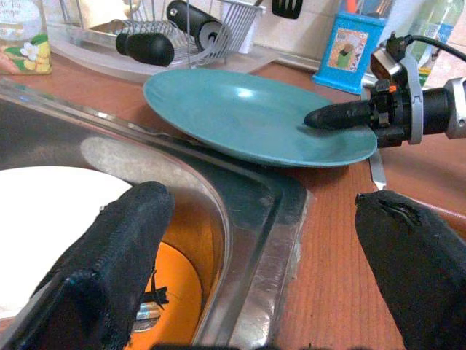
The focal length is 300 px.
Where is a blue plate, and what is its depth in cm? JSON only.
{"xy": [248, 116], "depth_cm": 36.1}
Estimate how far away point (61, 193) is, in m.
0.27
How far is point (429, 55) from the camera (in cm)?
59.5
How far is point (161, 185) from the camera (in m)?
0.10
